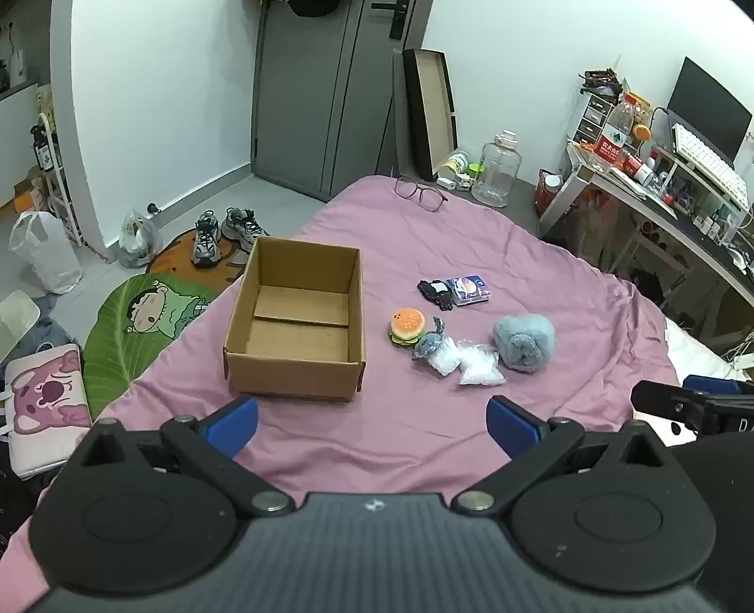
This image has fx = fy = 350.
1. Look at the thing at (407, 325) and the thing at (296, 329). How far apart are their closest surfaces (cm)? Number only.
5
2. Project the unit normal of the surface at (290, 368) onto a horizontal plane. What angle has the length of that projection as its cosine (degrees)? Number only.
1
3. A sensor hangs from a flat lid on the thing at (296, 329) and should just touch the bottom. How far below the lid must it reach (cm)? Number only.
9
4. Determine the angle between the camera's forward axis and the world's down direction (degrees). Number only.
44
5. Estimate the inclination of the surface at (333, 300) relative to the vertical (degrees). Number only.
87
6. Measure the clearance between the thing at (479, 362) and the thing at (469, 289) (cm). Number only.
9
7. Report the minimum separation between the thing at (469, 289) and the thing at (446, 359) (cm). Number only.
12
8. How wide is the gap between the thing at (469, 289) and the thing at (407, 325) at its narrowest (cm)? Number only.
10
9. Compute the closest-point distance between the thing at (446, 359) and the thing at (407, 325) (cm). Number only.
3
